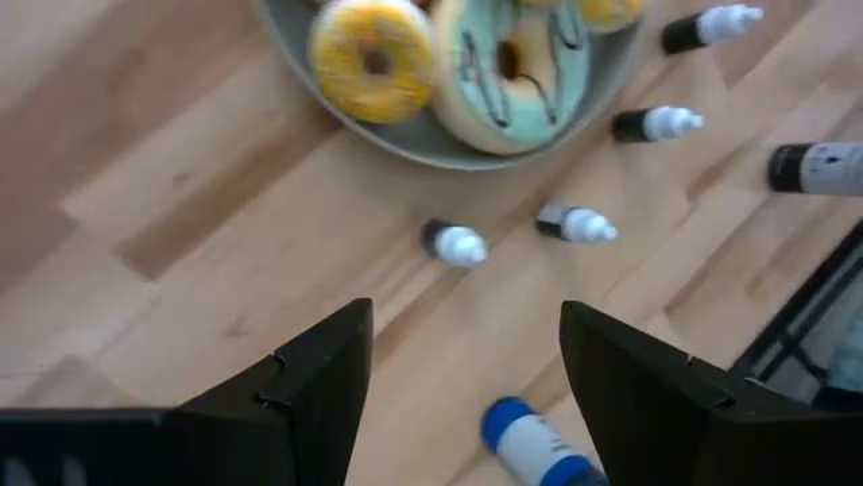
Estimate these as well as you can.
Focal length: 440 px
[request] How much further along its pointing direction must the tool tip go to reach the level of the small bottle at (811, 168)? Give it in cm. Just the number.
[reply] 18.8
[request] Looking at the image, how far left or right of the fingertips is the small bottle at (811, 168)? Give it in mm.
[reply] 236 to the right
